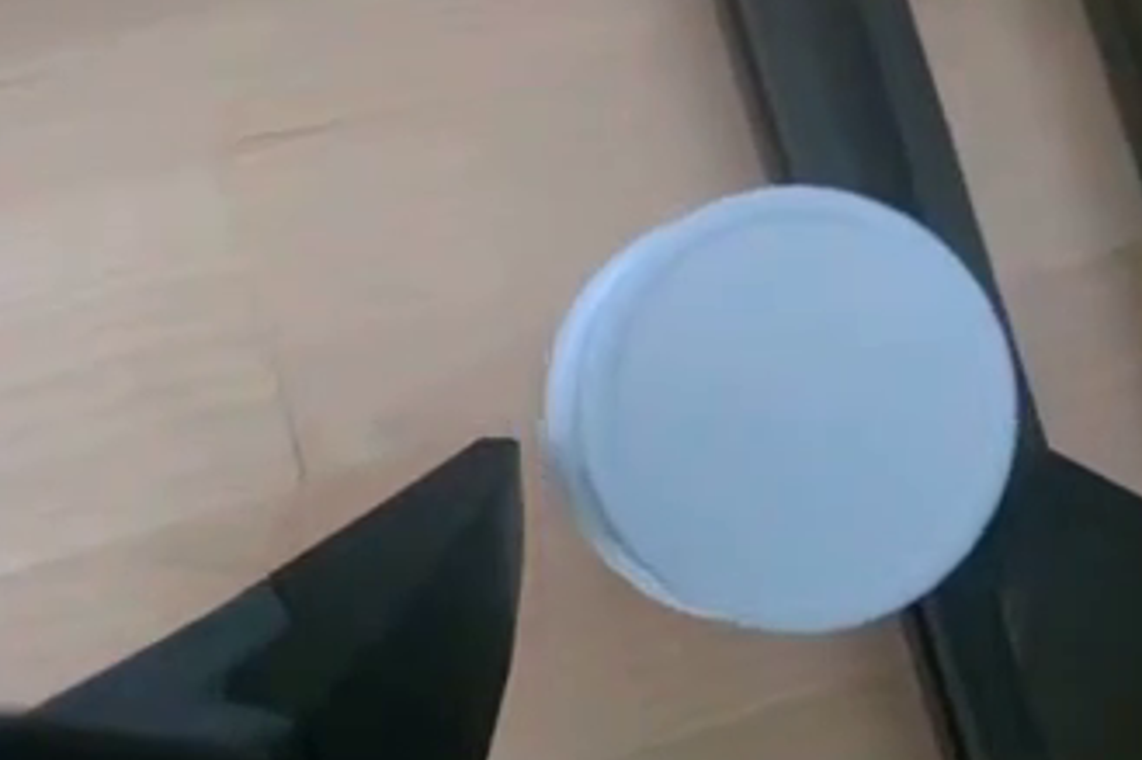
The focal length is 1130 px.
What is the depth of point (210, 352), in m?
0.150
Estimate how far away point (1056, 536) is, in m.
0.094
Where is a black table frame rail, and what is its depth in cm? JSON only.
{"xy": [834, 15], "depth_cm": 15.0}
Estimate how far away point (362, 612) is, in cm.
7.1
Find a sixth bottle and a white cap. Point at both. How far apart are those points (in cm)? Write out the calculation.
Sixth bottle: at (782, 407), depth ≈ 9.1 cm
White cap: at (938, 480), depth ≈ 9.2 cm
Gap across the image ≈ 1.4 cm
Depth gap = 9.2 - 9.1 = 0.1 cm
Straight-line distance = √(gap across the image² + depth gap²) = √(1.4² + 0.1²) = 1.4 cm
